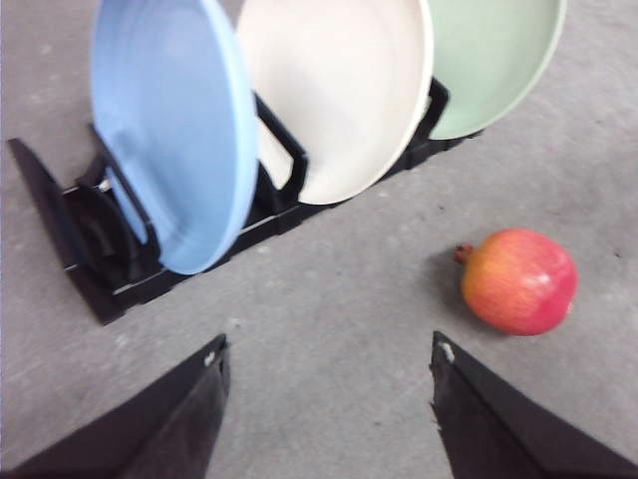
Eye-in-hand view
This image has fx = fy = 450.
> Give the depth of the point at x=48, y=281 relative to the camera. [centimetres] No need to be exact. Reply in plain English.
35 cm from the camera.
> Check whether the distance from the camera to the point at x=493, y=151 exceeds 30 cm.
yep
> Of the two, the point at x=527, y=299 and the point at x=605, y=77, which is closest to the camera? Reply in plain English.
The point at x=527, y=299.
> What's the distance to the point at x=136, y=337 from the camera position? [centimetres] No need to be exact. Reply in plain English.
Roughly 33 cm from the viewpoint.
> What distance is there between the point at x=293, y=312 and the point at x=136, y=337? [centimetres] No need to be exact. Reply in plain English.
I'd say 12 cm.
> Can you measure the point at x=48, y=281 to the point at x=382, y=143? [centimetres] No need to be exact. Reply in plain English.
Close to 27 cm.
